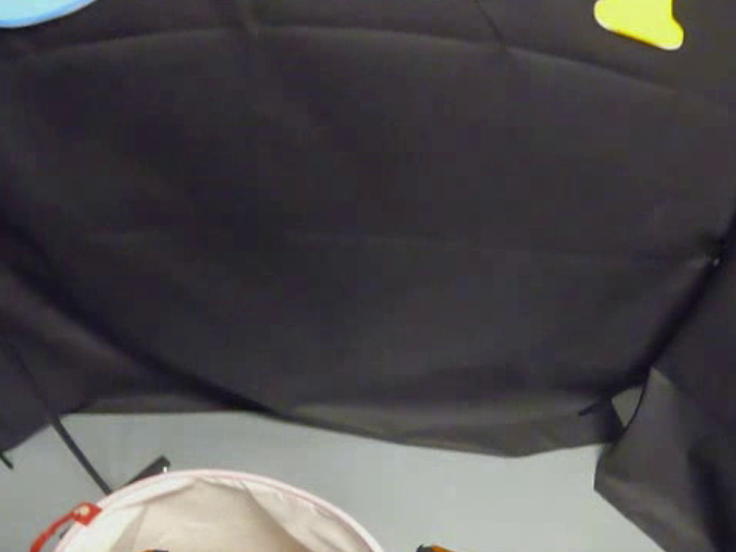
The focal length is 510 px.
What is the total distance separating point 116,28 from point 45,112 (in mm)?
187

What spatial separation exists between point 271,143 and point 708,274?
2.933 ft

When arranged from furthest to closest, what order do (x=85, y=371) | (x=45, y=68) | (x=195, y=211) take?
(x=85, y=371)
(x=195, y=211)
(x=45, y=68)

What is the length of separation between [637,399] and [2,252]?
1.543m

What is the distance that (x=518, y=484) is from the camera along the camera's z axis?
116.3cm

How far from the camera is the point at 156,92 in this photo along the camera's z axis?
628mm

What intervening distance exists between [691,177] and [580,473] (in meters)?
0.931

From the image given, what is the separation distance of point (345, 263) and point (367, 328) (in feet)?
0.598

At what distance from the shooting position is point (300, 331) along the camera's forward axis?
964 millimetres

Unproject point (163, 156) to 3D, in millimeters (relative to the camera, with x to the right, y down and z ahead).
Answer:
(-303, -217, 699)

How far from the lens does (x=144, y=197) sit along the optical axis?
746mm

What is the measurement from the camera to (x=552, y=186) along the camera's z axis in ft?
2.468

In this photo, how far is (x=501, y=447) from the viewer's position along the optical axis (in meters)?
1.208

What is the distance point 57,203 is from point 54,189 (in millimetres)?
30

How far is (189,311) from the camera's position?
36.01 inches

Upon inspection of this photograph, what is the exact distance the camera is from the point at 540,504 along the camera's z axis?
44.11 inches

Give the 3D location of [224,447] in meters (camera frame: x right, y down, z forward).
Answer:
(-0.364, 0.500, 1.170)

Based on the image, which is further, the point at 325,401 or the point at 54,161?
the point at 325,401

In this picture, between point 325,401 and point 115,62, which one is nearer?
point 115,62

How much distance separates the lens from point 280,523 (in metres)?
0.528

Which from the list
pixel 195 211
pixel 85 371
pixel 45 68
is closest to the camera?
pixel 45 68

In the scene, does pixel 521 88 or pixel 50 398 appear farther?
pixel 50 398

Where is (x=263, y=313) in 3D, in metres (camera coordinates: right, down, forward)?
(-0.197, 0.078, 0.925)
